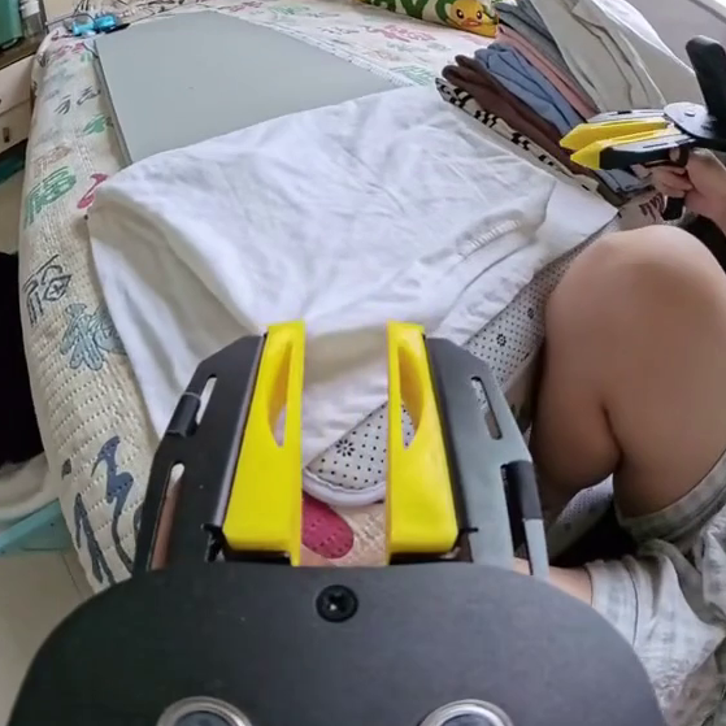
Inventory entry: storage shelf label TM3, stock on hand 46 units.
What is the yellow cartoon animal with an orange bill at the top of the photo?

A duck

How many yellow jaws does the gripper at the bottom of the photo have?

Two jaws

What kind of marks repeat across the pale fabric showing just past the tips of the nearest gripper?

Dots

Check which of the grey board @ (212, 72) and pixel (153, 265) is farther from the camera.

The grey board @ (212, 72).

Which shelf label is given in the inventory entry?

The shelf label is TM3.

If I drew a straight line from pixel (542, 198) to the spot @ (329, 214), how long would it be? (in meters)

0.255 m.

